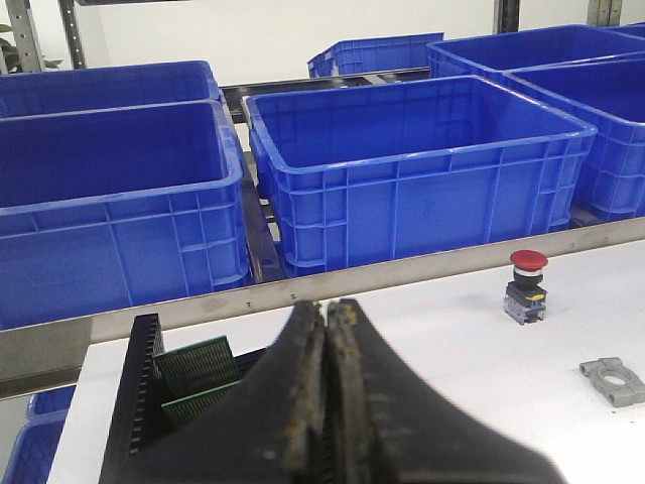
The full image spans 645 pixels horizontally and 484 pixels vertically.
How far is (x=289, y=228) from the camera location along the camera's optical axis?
2.013 ft

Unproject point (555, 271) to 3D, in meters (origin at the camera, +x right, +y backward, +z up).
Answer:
(0.311, -0.666, -0.070)

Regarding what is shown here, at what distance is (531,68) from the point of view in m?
0.939

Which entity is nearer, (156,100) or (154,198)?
(154,198)

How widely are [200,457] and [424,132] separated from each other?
910 mm

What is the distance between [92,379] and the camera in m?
0.518

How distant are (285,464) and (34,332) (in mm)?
599

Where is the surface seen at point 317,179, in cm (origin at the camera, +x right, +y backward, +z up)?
(-0.6, -56.9, 4.6)

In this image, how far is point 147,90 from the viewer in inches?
41.56

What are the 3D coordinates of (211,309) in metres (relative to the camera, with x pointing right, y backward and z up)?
(-0.137, -0.606, -0.109)

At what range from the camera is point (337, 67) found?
1890 millimetres

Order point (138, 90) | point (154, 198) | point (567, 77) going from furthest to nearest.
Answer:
point (138, 90), point (567, 77), point (154, 198)

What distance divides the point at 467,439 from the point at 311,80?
1.539 meters

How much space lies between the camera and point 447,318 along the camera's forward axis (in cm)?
58.4

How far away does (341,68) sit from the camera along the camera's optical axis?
187.1 centimetres

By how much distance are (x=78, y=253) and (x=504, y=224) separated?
53.4 cm

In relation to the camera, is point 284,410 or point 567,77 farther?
point 567,77

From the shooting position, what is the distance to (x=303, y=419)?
0.076m

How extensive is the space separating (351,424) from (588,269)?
67.9 centimetres

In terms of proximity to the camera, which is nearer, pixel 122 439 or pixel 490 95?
pixel 122 439

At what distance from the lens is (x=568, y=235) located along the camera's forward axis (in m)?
0.706

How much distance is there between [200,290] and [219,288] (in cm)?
2.3

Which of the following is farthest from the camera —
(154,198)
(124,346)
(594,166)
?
(594,166)
